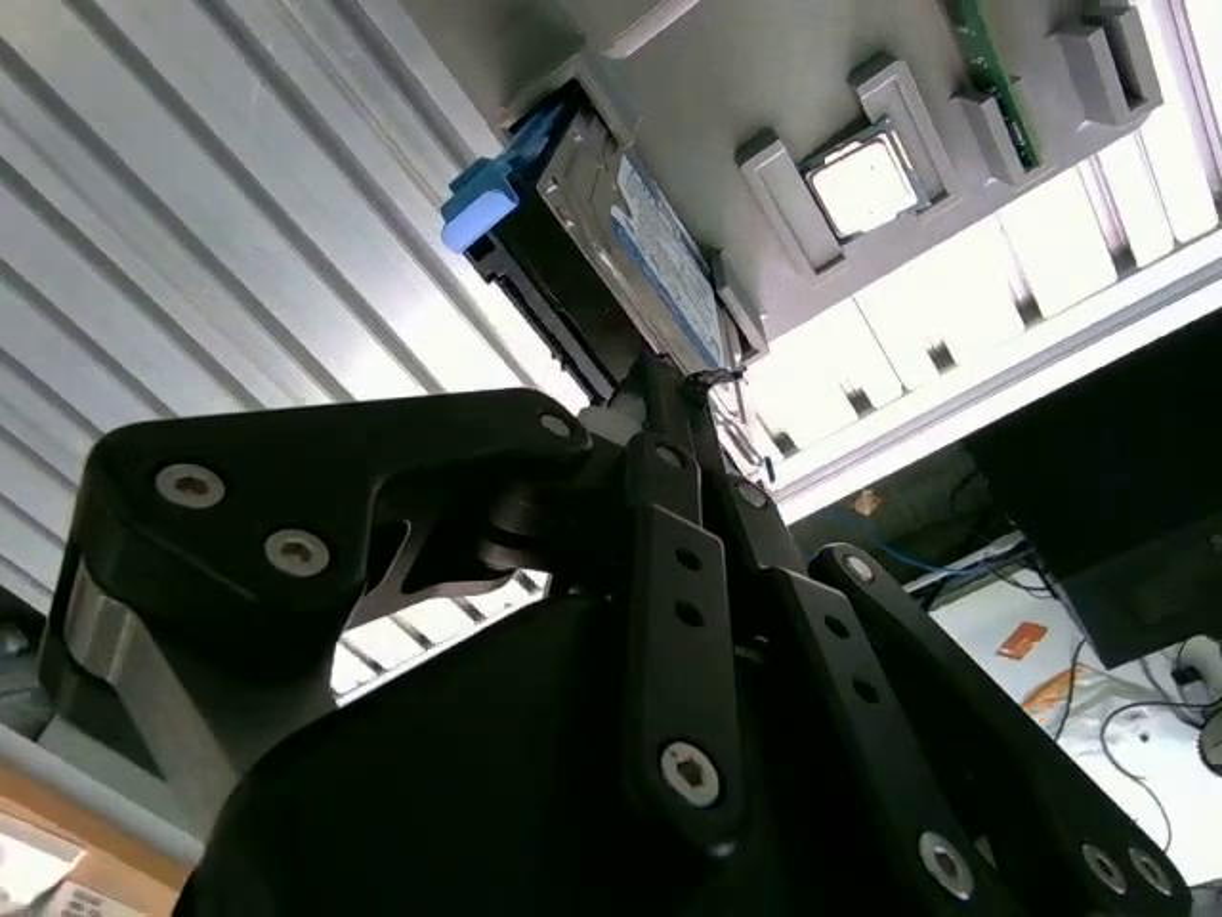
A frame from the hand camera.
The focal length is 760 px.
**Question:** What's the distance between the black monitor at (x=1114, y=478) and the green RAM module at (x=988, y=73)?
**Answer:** 0.989 meters

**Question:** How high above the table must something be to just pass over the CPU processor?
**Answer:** Its top is 0.020 meters up.

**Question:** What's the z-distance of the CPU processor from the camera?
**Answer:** Looks like 0.280 meters.

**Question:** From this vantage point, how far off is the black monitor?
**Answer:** Close to 1.041 meters.

